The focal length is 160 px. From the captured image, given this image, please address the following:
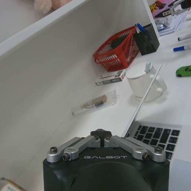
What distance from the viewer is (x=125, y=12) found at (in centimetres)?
78.0

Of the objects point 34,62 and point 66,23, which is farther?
point 66,23

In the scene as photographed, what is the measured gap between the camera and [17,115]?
19.96 inches

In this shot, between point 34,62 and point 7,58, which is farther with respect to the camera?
point 34,62

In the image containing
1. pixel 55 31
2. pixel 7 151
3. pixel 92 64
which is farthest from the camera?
pixel 92 64

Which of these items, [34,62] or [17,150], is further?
[34,62]

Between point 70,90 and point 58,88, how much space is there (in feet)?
0.182

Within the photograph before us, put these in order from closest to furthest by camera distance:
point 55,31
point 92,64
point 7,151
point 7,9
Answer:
point 7,151 → point 7,9 → point 55,31 → point 92,64

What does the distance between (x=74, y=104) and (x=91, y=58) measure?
24.3 cm

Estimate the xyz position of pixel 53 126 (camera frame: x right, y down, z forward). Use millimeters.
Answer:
(-163, 119, 591)

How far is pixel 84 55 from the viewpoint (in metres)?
0.726

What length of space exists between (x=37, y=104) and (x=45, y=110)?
0.129 feet

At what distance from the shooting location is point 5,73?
49.0 cm

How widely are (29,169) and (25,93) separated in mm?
251

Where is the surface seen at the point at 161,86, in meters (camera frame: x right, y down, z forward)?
(0.190, -0.027, 0.454)

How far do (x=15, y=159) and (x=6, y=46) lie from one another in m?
0.374

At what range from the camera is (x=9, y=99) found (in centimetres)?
49.5

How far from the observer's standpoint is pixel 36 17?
59.7cm

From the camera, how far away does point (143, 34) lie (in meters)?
0.691

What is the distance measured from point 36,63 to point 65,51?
0.461 ft

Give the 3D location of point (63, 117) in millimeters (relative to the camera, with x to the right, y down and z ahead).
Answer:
(-129, 88, 622)

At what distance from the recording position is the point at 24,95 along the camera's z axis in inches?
20.69

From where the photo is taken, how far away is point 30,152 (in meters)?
0.526
